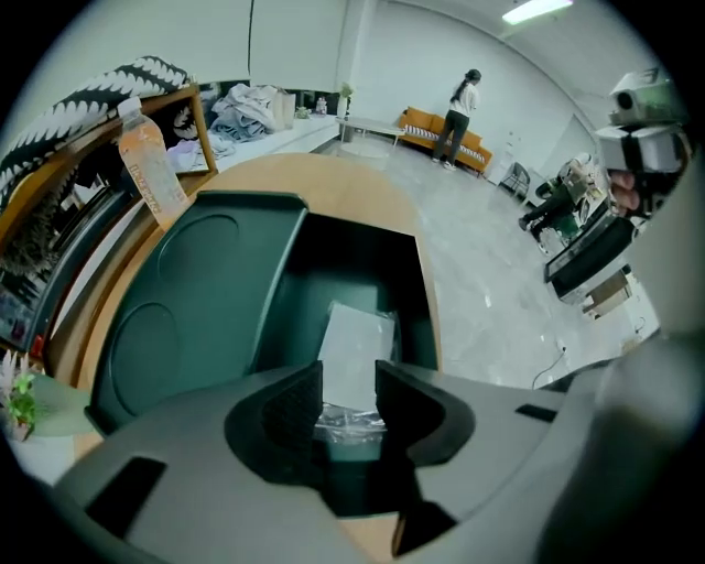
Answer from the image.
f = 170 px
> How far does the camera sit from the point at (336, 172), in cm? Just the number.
37.2
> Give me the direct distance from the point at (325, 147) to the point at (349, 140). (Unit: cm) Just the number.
56.4
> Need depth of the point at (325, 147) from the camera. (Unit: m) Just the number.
1.680
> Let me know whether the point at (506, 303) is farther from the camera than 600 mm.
Yes.
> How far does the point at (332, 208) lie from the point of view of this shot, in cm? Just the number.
28.5
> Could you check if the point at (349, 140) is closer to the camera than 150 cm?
No.
